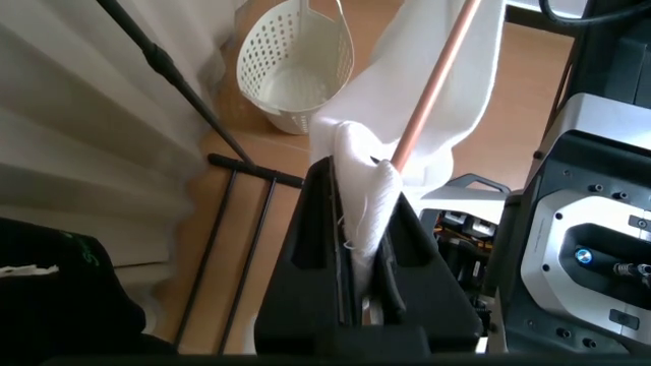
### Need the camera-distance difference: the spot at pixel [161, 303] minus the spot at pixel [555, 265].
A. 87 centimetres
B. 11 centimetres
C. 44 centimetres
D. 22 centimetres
A

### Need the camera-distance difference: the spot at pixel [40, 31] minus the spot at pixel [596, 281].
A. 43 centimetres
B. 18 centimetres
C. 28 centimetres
B

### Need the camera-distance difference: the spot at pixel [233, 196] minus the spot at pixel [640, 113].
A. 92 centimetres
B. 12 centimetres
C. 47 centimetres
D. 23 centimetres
A

